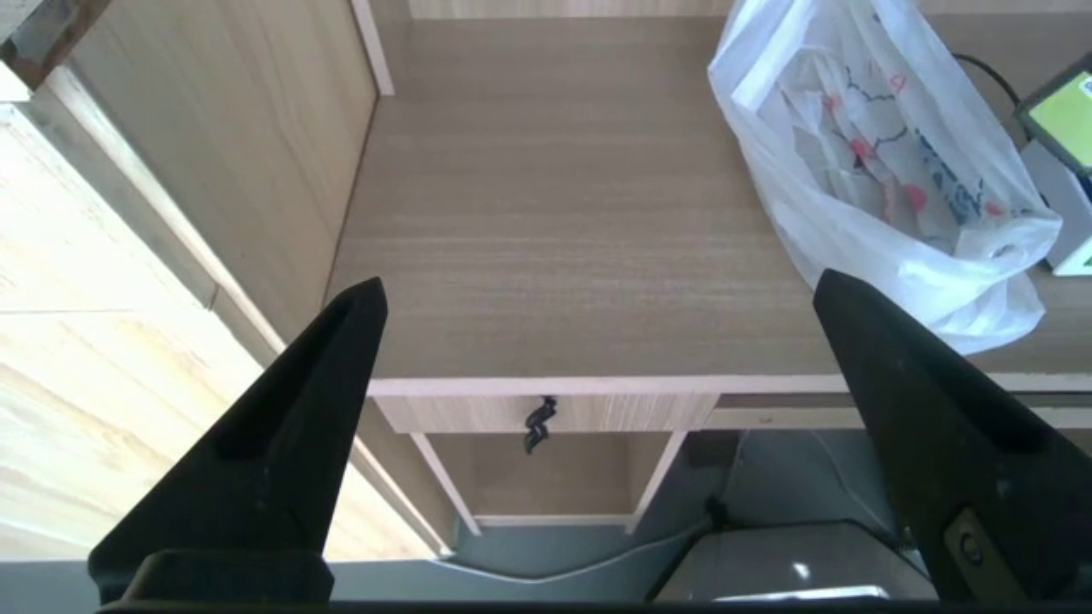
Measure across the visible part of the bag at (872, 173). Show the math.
Real span ≈ 18.0 cm
Edge pixels: (778, 232), (985, 103)
Span in the image = √((985 - 778)² + (232 - 103)²) = 244 px
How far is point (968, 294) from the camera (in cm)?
34.1
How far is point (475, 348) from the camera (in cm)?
41.2
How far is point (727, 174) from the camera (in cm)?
51.0
